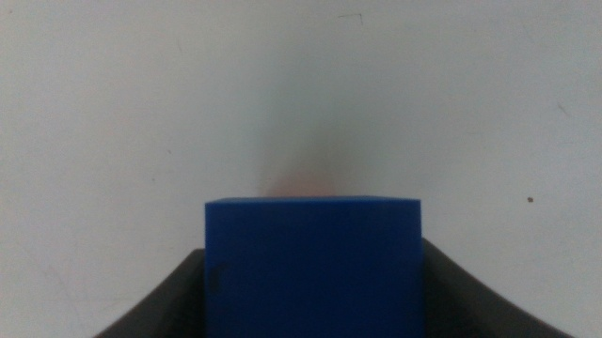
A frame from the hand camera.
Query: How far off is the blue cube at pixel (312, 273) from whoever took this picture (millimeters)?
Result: 112 mm.
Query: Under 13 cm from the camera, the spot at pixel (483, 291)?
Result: Yes.
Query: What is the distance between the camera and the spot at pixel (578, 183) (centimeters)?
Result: 26.2 cm.
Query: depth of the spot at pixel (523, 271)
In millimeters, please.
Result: 259 mm.
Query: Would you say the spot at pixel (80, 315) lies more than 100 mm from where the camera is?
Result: Yes.
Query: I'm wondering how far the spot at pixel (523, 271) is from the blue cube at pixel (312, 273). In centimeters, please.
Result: 19.9 cm.
